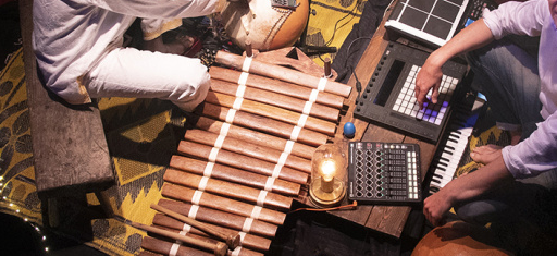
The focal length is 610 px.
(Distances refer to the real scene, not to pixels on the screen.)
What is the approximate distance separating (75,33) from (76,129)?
1.89 feet

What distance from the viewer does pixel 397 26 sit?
3873 mm

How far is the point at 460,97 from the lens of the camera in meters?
3.82

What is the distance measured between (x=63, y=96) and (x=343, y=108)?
67.8 inches

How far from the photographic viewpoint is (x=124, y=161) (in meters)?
4.50

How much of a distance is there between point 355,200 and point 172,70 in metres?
1.36

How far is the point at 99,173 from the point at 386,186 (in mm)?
1665

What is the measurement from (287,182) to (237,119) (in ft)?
1.62

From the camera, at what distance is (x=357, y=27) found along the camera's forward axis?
4.67 metres

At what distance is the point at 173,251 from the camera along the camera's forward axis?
3505 mm

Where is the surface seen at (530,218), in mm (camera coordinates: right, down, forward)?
(1396, 503, 3292)

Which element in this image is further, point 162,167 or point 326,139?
point 162,167

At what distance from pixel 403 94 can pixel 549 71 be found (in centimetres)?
99

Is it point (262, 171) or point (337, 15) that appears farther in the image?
point (337, 15)

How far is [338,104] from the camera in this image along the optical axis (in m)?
3.71

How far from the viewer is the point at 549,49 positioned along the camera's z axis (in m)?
2.95

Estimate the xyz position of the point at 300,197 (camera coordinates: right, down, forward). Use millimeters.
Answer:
(135, 412, 3639)

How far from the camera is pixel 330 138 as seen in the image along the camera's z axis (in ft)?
12.3

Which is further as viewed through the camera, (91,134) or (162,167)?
(162,167)

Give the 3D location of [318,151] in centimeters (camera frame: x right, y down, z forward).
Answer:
(24, 14, 361)

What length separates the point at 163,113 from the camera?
15.3 feet
